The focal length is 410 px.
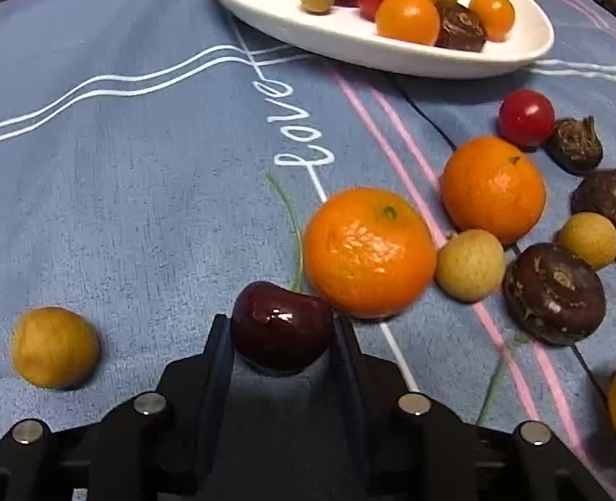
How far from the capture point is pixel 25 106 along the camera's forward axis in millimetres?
178

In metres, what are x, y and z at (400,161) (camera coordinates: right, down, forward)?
(0.041, -0.039, 0.173)

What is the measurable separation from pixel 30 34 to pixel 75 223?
0.695 feet

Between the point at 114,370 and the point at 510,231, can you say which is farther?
the point at 510,231

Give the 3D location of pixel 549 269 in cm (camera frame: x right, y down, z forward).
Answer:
(8.7, 0.8, 12.8)

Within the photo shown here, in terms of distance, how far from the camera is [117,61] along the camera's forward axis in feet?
0.658

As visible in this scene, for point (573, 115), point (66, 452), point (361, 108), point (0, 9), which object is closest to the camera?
point (66, 452)

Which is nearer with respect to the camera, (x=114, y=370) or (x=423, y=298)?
(x=114, y=370)

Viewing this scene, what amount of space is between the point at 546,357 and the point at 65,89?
10.45 inches

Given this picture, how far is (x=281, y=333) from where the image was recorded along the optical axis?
0.108 meters

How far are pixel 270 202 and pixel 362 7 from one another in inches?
6.34

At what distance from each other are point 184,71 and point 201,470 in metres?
0.194

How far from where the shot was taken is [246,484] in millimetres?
102

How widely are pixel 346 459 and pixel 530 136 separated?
0.169 meters

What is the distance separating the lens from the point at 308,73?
203mm

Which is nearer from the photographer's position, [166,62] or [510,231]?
[510,231]

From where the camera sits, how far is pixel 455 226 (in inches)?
6.19

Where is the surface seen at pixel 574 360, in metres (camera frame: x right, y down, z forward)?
(0.103, 0.043, 0.128)

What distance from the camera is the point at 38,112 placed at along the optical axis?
0.574ft

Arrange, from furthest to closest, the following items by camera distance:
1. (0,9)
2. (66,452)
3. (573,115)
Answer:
(0,9)
(573,115)
(66,452)

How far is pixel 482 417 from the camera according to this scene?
4.57 inches

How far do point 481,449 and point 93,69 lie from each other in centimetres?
25.1

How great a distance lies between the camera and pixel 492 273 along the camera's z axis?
0.127m
